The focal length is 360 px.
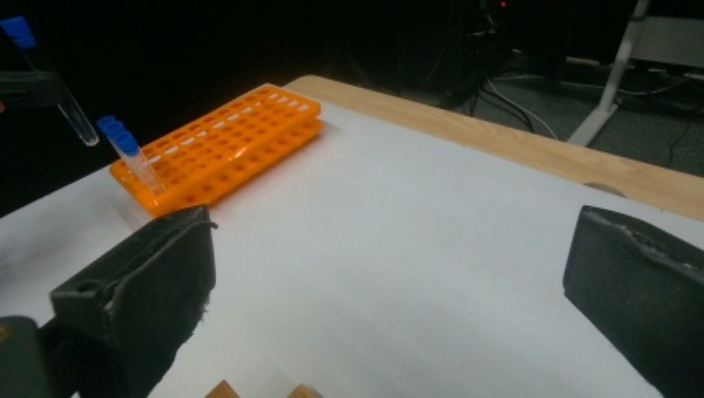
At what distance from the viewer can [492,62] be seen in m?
1.87

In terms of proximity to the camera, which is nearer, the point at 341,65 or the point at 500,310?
the point at 500,310

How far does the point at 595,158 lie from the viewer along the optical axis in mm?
422

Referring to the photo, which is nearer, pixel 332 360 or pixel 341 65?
pixel 332 360

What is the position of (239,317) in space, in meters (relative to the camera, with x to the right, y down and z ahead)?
(-0.094, 0.101, 0.304)

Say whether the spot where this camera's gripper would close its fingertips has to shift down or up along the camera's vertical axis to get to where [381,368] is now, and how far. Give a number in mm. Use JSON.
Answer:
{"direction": "down", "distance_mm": 116}

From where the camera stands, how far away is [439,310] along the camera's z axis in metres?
0.28

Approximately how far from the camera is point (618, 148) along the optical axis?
1.36 meters

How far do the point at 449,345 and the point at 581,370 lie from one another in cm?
8.6

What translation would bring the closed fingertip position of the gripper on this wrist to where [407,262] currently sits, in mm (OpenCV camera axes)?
(41, 51, 210)

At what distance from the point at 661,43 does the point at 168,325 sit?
5.804 ft

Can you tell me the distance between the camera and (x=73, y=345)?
56 mm

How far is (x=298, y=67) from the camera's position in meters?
1.49

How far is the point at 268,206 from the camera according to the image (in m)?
0.41

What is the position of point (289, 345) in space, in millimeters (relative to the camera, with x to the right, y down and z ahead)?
(-48, 114, 279)

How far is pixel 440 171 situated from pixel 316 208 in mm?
147

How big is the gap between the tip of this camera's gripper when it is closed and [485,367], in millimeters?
195

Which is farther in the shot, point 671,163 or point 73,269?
point 671,163

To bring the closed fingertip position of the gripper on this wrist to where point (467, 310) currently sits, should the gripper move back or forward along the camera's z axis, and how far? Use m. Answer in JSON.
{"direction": "forward", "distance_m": 0.169}

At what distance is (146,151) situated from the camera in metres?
0.44

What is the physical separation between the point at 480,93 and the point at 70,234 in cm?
180.9

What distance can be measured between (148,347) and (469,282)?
0.901 feet

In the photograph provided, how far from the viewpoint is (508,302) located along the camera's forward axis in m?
0.28

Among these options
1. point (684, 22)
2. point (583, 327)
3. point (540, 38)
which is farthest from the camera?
point (540, 38)

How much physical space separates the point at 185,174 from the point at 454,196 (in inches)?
11.35

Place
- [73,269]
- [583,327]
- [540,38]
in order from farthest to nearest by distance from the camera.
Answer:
[540,38]
[73,269]
[583,327]

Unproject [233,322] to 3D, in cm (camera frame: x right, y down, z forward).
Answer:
(-9.9, 10.4, 30.1)
